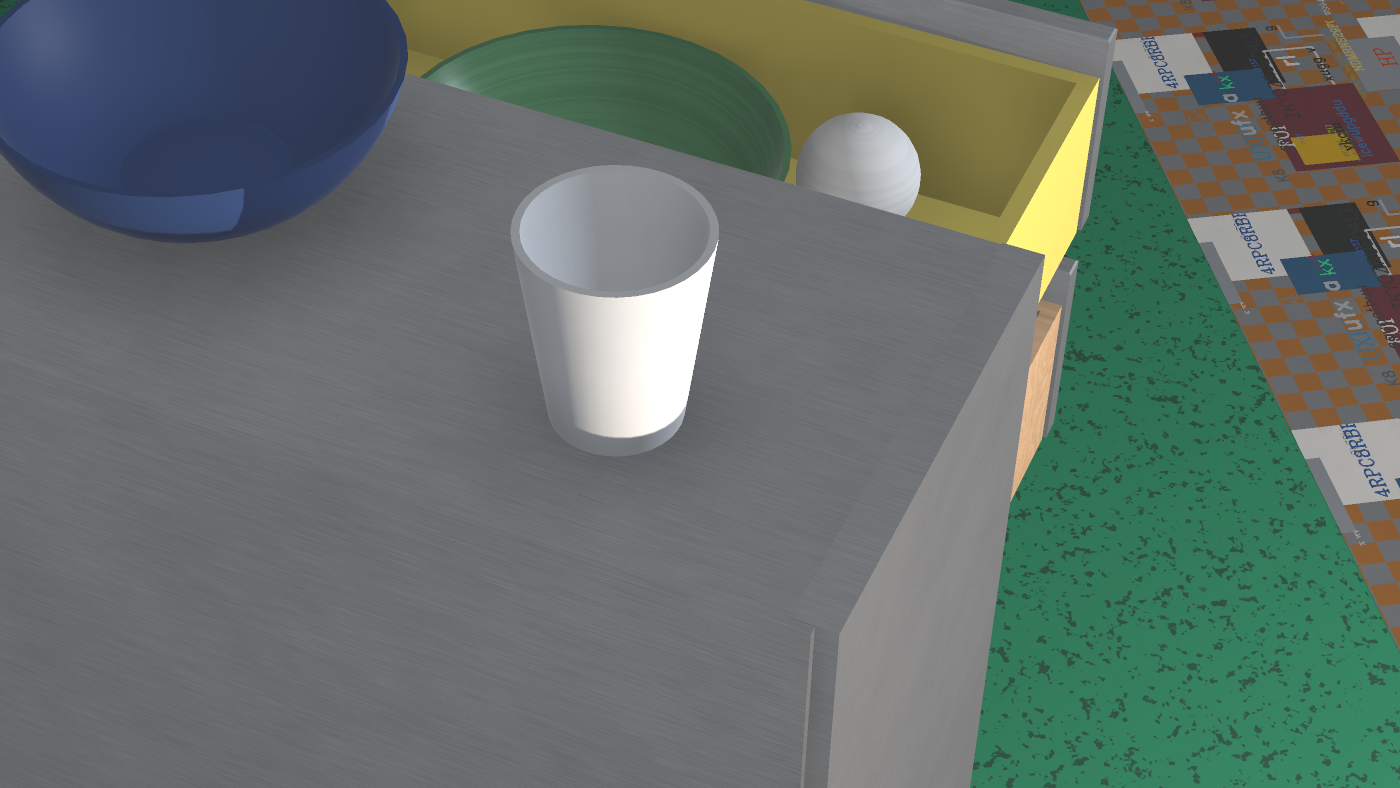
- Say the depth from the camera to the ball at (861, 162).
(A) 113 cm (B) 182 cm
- (A) 113 cm
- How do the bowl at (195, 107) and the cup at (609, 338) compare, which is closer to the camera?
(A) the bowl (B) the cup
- (B) the cup
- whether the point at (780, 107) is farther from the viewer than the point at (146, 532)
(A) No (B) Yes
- (B) Yes
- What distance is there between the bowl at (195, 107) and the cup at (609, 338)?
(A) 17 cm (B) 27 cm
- (B) 27 cm
